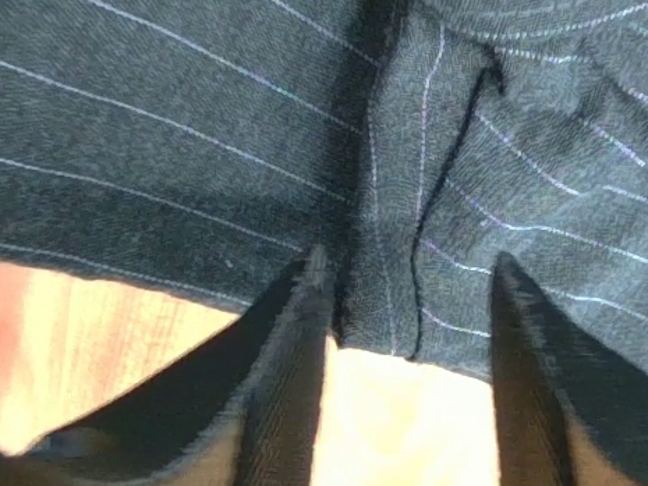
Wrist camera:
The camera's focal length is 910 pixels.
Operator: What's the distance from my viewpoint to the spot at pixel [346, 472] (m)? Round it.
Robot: 0.22 meters
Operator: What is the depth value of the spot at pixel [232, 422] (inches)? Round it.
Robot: 3 inches
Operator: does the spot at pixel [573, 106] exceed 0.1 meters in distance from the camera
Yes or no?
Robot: Yes
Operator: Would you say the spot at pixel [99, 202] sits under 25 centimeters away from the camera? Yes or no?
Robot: Yes
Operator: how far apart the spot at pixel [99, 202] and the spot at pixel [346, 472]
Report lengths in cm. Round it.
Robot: 11 centimeters
